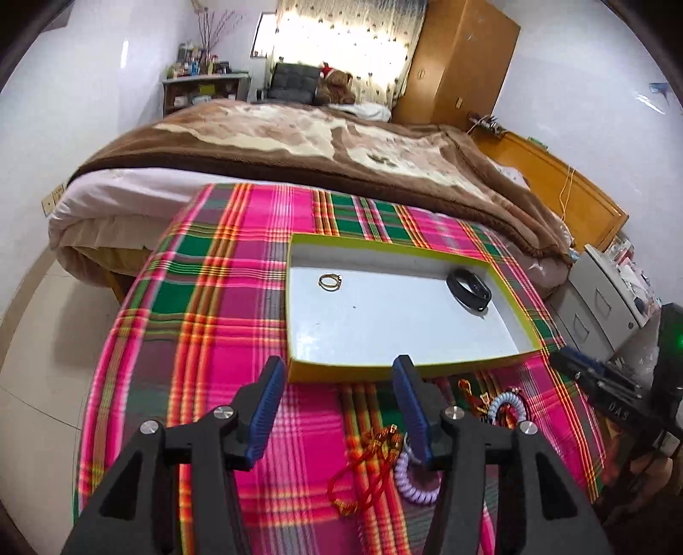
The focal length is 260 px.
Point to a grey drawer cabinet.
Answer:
(598, 307)

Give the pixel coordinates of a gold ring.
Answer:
(330, 282)

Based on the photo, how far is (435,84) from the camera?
1450mm

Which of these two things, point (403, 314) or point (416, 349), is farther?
point (403, 314)

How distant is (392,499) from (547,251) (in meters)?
0.905

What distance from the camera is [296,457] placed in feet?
0.487

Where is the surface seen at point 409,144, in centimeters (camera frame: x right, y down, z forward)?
(40.9, -85.4, 128.3)

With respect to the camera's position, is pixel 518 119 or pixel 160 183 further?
pixel 518 119

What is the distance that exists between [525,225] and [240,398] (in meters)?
1.015

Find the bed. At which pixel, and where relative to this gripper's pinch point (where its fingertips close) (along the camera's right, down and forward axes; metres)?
(277, 140), offset (-0.201, -0.548, 0.626)

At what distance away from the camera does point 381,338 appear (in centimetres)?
23.4

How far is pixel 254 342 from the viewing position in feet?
0.662

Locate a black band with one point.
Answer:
[468,290]

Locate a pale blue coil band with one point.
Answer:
(507, 405)

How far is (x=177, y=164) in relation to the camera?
0.443 meters

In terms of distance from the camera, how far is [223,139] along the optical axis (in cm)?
62.8

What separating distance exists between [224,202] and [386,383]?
12.31 inches

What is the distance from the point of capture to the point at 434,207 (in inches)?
22.54

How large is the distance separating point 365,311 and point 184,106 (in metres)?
2.423

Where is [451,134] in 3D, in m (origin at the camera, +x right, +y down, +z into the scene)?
(0.811, -1.128, 1.483)

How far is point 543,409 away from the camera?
0.212 metres

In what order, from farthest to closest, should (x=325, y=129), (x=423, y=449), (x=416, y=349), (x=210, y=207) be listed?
(x=325, y=129), (x=210, y=207), (x=416, y=349), (x=423, y=449)

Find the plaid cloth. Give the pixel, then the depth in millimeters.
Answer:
(213, 341), 192 millimeters
